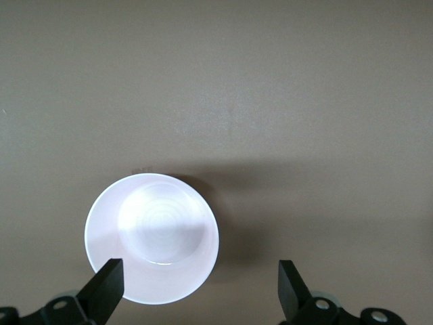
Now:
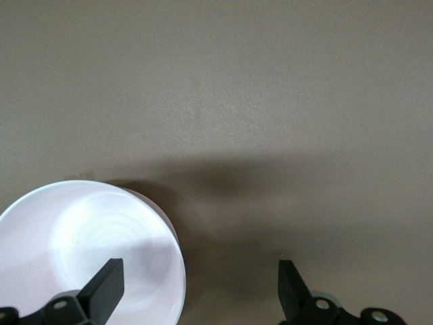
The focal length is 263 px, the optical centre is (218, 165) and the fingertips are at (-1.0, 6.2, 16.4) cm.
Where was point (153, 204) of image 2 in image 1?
[195, 193]
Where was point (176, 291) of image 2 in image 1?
[207, 256]
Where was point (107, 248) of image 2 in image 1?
[158, 222]
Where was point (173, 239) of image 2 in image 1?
[207, 219]
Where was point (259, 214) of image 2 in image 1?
[270, 205]
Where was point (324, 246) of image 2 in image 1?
[319, 233]
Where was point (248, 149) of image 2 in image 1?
[264, 159]
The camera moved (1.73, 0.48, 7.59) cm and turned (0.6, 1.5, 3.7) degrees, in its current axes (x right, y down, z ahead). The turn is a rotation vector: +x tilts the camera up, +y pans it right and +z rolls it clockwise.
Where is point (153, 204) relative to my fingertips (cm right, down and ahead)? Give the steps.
In image 1: (195, 193)
Lens distortion: small
Corrected for the turn = (195, 193) rotated by (-0.6, -1.5, -3.7) degrees = (190, 198)
Shift in x = 190 - 153 = 37 px
Pixels from centre = 190 - 218 = -28 px
Depth = (focal length * move right - pixels from centre * move ahead) / shift = (263 * 1.73 - (-28) * 7.59) / 37 = (454.99 - (-212.52)) / 37 = 667.51 / 37 = 18.0 cm
Right of the camera = (x - centre x) * depth / focal length = (153 - 218) * 18.0 / 263 = -4.4 cm
Down from the camera = (y - centre y) * depth / focal length = (204 - 165) * 18.0 / 263 = 2.7 cm
Offset = (right, down, depth) - fingertips = (-4.4, 2.7, 18.0) - (-1.0, 6.2, 16.4) = (-3.4, -3.5, 1.6) cm
Is that point where the fingertips would close? no
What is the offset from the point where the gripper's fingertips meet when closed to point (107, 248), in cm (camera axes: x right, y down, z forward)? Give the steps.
In image 1: (158, 222)
Lens distortion: small
Corrected for the turn = (158, 222) rotated by (-0.6, -1.5, -3.7) degrees = (154, 229)
Shift in x = 154 - 107 = 47 px
Pixels from centre = 154 - 218 = -64 px
Depth = (focal length * move right - pixels from centre * move ahead) / shift = (263 * 1.73 - (-64) * 7.59) / 47 = (454.99 - (-485.76)) / 47 = 940.75 / 47 = 20.0 cm
Right of the camera = (x - centre x) * depth / focal length = (107 - 218) * 20.0 / 263 = -8.4 cm
Down from the camera = (y - centre y) * depth / focal length = (248 - 165) * 20.0 / 263 = 6.3 cm
Offset = (right, down, depth) - fingertips = (-8.4, 6.3, 20.0) - (-1.0, 6.2, 16.4) = (-7.4, 0.1, 3.6) cm
Is that point where the fingertips would close? no
